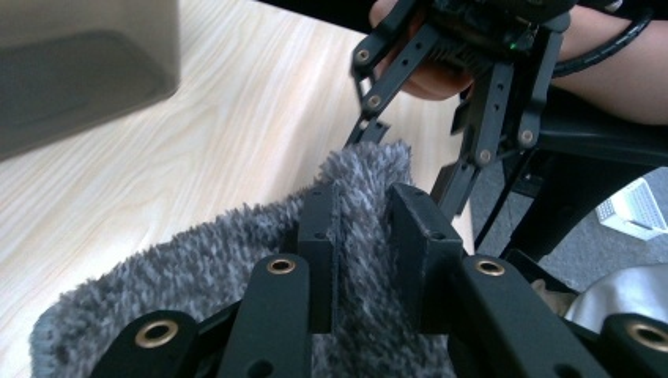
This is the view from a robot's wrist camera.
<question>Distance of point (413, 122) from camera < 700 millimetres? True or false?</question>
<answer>true</answer>
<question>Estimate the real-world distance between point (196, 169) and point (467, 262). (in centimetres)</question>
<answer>It's about 22.7 centimetres.</answer>
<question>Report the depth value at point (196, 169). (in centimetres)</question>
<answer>Around 25.5 centimetres.</answer>
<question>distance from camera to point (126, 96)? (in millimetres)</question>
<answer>Around 261 millimetres.</answer>
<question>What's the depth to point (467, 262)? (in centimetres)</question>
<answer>Somewhere near 7.3 centimetres.</answer>
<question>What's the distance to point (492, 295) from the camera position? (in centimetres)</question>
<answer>6.2 centimetres or so.</answer>
